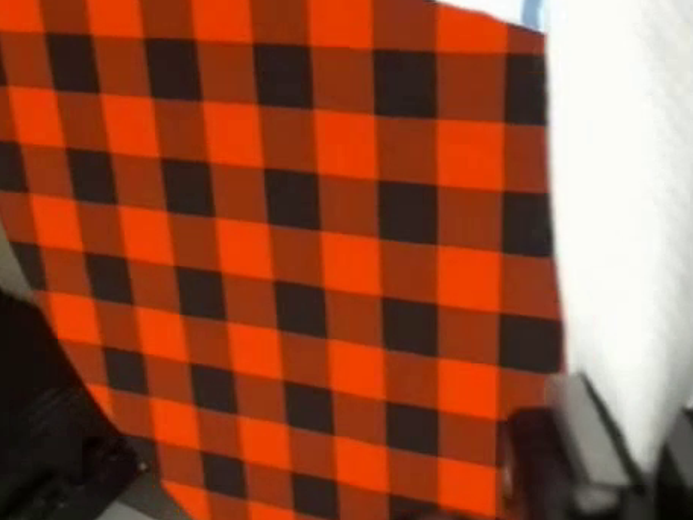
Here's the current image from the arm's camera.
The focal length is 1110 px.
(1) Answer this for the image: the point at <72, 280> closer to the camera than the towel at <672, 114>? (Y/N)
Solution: N
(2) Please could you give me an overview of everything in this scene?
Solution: An orange, brown and black checked surface that looks like cloth takes up most of the view, with a blurry white, cloth-like material down the right side. A dark object sits at the lower left, and a sliver of something white and blue shows at the top. Dark and grey parts, probably of the gripper, are at the lower right.
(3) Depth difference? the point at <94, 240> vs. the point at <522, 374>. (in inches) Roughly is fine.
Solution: The point at <94, 240> is more remote from the camera than the point at <522, 374> by 5 inches.
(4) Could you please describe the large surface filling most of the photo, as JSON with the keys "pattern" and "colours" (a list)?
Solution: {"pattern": "checked", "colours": ["orange", "brown", "black"]}
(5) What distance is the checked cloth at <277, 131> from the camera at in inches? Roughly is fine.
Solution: The camera is separated from the checked cloth at <277, 131> by 28 inches.
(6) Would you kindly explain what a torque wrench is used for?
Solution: A torque wrench is used to tighten a nut or bolt to a specific torque, so that it is neither too loose nor too tight.
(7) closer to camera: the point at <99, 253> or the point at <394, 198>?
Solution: When the point at <99, 253> and the point at <394, 198> are compared by distance to the camera, the closer is the point at <394, 198>.
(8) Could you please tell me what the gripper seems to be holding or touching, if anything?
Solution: The dark and grey gripper parts at the lower right seem to be up against a white, cloth-like material, though blur makes it unclear whether they are holding it.
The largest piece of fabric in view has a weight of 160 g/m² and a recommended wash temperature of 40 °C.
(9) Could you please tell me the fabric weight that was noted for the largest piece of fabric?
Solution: 160 g/m²
